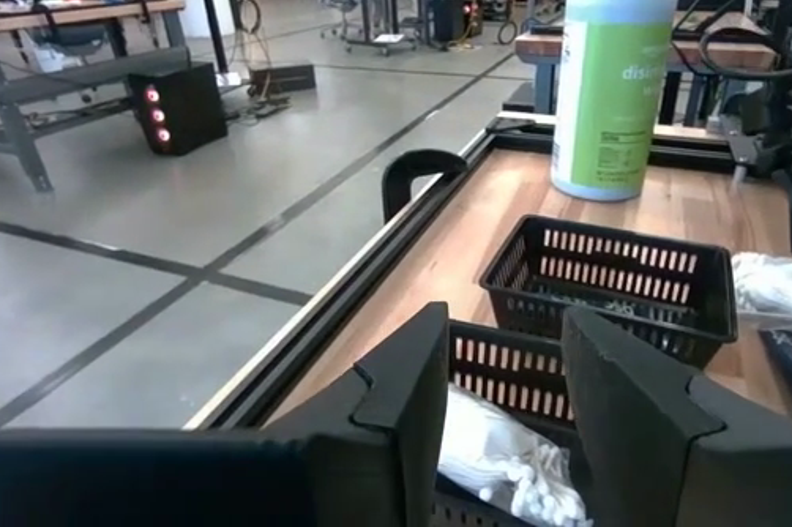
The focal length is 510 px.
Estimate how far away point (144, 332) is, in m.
1.744
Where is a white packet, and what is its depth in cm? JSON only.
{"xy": [504, 463], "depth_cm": 20.7}
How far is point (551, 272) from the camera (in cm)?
43.1
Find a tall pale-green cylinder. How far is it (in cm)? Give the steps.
Location: (619, 13)
Edges: (559, 84), (659, 95)
Size in the image = sqrt((659 - 559)**2 + (95 - 84)**2) = 101 px
Actual size ~ 10.3 cm
Depth = focal length * actual size / size in the image = 510 * 10.3 / 101 = 52.0 cm
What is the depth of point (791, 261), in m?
0.411
